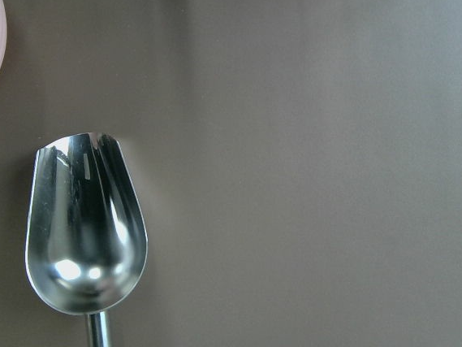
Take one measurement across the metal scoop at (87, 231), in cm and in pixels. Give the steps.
Actual span ≈ 14.7 cm
Edges: (81, 314), (95, 133)
Span in pixels = √((95 - 81)² + (314 - 133)²) = 182 px
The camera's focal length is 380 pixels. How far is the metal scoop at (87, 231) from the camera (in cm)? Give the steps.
Distance from the camera = focal length × actual span / span in pixels = 380 × 14.7 / 182 = 30.7 cm
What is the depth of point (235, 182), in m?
0.339
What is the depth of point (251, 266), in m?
0.339
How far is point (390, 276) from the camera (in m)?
0.343
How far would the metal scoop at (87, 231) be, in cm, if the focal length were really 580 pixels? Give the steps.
Distance from the camera = focal length × actual span / span in pixels = 580 × 14.7 / 182 = 46.8 cm
